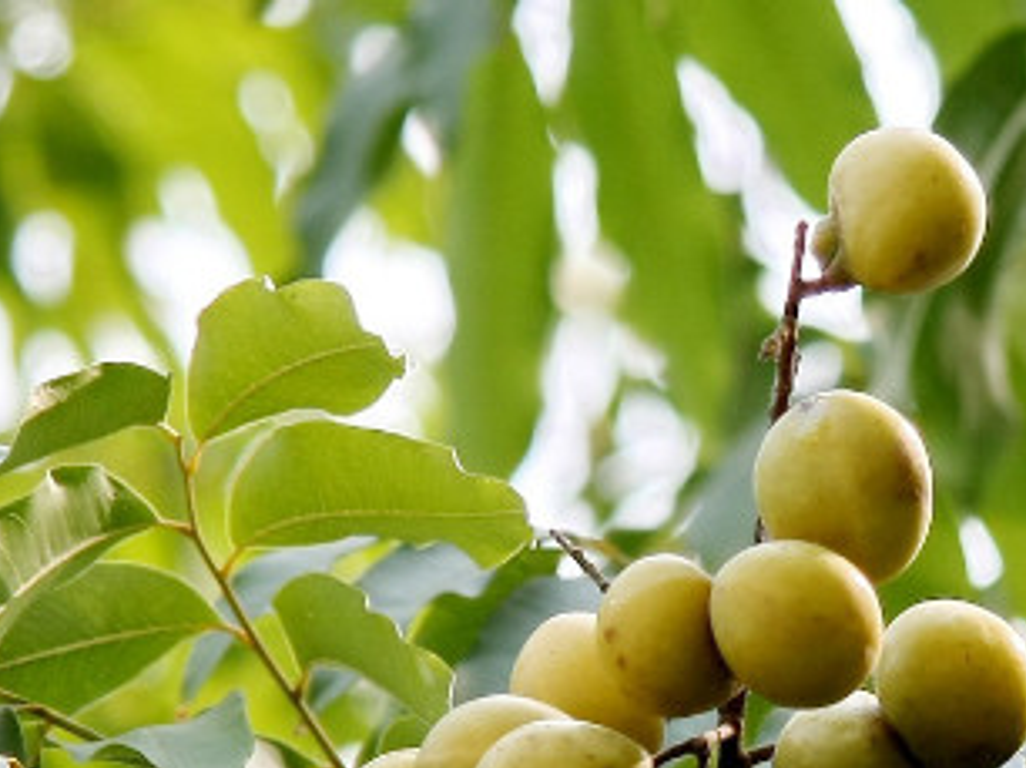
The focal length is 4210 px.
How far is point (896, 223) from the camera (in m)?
0.53
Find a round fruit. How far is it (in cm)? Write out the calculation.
Position in the image: (846, 481)
Endpoints: (779, 420), (920, 548)
Size in the image = √((920 − 779)² + (548 − 420)²) = 190 px
True size ≈ 2.3 cm
Distance from the camera = focal length × true size ÷ size in the image = 4210 × 2.3 ÷ 190 = 51.0 cm
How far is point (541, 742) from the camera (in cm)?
48.9
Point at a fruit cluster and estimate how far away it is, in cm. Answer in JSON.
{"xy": [705, 659], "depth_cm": 50.6}
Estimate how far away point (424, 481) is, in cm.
59.6
